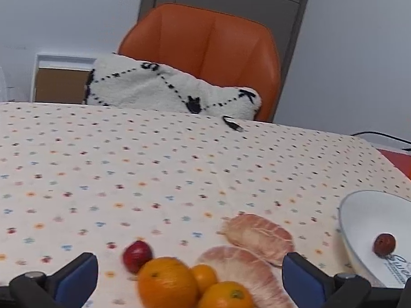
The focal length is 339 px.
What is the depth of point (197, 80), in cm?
90.7
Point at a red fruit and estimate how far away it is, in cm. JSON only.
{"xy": [137, 254], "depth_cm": 24.7}
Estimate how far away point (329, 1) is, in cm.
145.7
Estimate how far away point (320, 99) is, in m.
1.566
